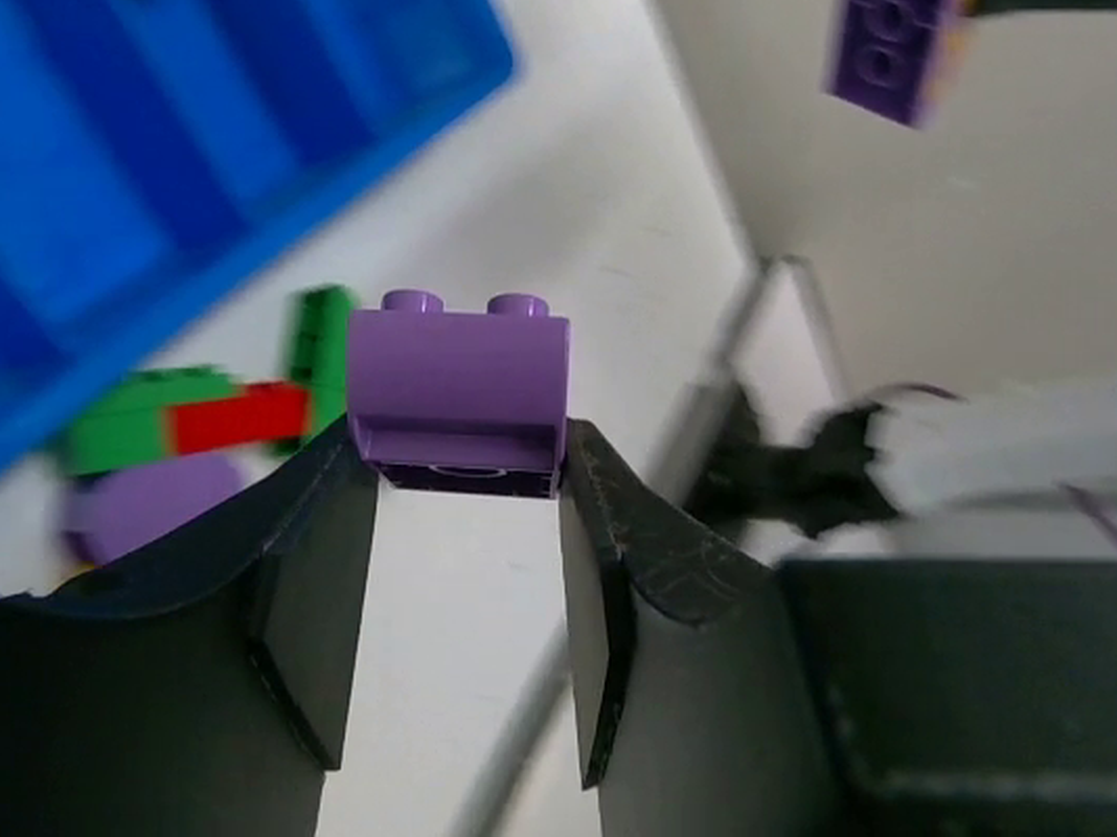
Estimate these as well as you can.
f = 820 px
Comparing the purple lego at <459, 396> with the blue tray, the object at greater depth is the blue tray.
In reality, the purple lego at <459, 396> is 3.1 cm wide.
